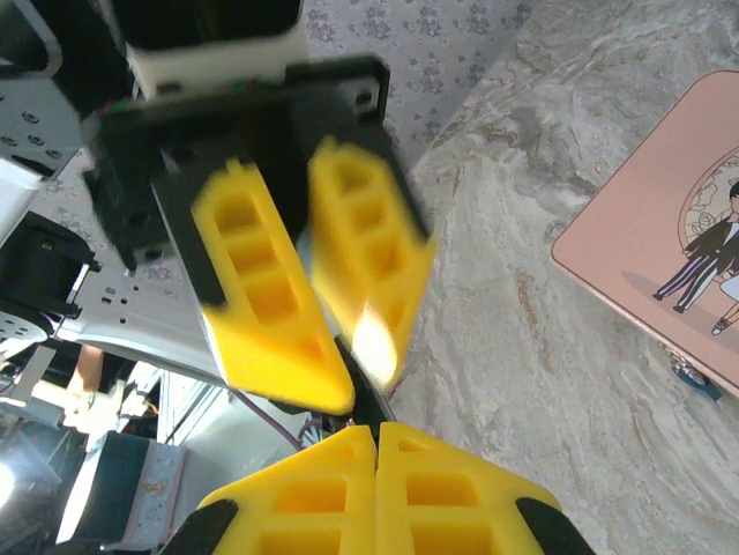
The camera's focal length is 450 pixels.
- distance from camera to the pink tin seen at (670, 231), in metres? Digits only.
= 0.30
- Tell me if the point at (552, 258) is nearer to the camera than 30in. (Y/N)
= Y
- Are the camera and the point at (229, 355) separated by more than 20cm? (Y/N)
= N
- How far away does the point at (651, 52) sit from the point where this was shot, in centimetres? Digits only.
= 48
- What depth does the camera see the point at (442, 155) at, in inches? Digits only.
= 27
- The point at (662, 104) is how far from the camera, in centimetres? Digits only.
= 44
